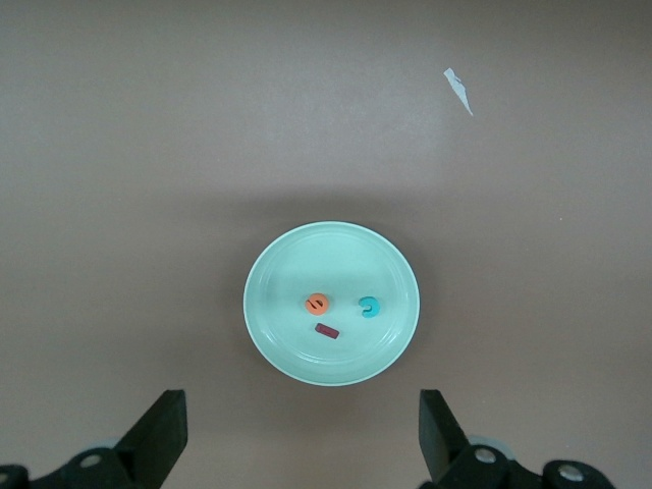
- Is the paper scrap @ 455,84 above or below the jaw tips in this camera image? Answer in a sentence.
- In the camera image, the paper scrap @ 455,84 is above the jaw tips.
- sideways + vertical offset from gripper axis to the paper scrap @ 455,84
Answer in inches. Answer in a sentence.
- The sideways and vertical offset from the gripper's axis to the paper scrap @ 455,84 is 5.6 inches to the right and 8.4 inches up.
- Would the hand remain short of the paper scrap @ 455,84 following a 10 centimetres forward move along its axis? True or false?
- True
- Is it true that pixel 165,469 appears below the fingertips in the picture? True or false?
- True.
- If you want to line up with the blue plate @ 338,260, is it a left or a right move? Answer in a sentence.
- With the gripper as reference, the blue plate @ 338,260 sits to the right.
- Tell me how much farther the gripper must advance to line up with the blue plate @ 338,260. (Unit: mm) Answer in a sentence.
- Only counting the approach direction, the blue plate @ 338,260 is forward of the fingertip plane by 293 millimetres.
